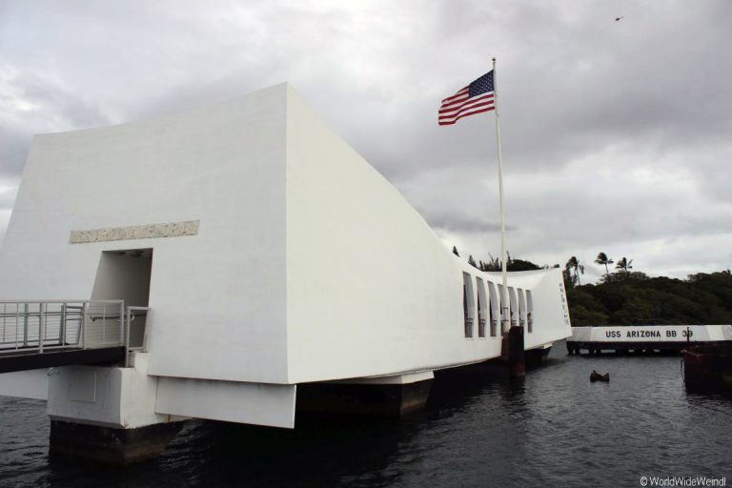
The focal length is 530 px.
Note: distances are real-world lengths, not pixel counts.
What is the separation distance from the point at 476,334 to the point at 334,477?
609 inches

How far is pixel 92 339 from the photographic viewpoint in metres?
12.5

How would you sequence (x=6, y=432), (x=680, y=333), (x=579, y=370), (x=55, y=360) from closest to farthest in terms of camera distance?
1. (x=55, y=360)
2. (x=6, y=432)
3. (x=579, y=370)
4. (x=680, y=333)

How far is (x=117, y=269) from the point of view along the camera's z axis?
14.5 metres

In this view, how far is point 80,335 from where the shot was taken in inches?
475

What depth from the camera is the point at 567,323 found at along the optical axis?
48.1 metres

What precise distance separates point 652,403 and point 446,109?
48.4 ft

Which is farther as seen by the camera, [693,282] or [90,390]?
[693,282]

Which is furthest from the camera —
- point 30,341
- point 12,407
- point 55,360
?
point 12,407

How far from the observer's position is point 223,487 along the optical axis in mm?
10703

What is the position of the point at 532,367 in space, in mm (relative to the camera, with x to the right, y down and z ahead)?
(12085, 8968, 38438)

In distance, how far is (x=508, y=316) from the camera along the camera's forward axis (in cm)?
3183

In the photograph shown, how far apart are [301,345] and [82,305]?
539cm

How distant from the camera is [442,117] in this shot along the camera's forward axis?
23000 millimetres

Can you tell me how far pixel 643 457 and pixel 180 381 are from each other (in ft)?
37.3

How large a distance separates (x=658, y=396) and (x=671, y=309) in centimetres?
5129

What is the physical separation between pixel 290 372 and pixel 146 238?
17.6 ft

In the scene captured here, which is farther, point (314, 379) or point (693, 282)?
point (693, 282)

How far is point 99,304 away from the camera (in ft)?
44.3

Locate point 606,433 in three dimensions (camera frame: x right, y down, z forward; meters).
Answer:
(7.13, 5.60, 15.67)

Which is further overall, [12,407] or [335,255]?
[12,407]

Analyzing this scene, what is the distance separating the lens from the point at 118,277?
1451cm

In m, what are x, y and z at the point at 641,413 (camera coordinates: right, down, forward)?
(9.81, 6.02, 18.81)
